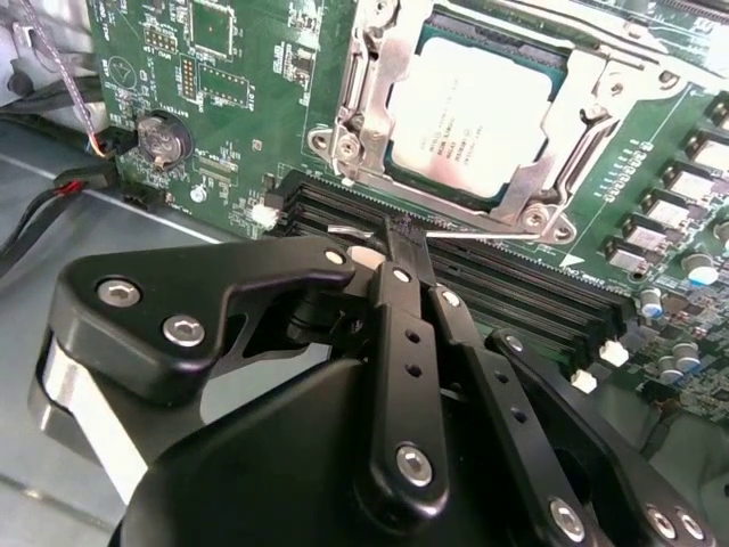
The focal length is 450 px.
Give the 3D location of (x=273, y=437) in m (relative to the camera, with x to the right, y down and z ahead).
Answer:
(-0.013, 0.025, 0.067)

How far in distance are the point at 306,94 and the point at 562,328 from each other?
135 mm

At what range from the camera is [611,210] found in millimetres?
150

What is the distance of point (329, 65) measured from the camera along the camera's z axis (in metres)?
0.149

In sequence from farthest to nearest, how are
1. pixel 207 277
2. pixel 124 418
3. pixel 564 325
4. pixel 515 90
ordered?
pixel 564 325 > pixel 515 90 > pixel 207 277 > pixel 124 418

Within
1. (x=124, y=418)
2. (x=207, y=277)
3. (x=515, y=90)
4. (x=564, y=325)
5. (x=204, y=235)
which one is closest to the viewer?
(x=124, y=418)

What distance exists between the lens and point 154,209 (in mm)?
215

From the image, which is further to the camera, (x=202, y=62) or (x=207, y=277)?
(x=202, y=62)

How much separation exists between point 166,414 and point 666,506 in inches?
3.54

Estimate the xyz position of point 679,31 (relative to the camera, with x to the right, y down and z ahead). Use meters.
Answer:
(0.081, -0.061, 0.115)

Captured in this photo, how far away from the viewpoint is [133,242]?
20.2cm

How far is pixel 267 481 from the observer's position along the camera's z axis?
60 millimetres

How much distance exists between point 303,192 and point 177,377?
0.396 feet

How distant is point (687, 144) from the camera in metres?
0.131

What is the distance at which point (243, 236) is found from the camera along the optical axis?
214 millimetres

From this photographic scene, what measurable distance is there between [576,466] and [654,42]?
0.356 ft

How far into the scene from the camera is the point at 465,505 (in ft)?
0.231

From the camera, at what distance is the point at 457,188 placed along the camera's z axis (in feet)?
0.512

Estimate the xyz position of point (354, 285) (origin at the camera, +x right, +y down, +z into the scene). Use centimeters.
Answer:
(-0.2, 0.4, 11.8)

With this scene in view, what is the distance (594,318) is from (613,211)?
1.79 inches

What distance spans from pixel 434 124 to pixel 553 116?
3.5 cm

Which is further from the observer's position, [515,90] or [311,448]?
[515,90]

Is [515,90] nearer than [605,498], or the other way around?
[605,498]
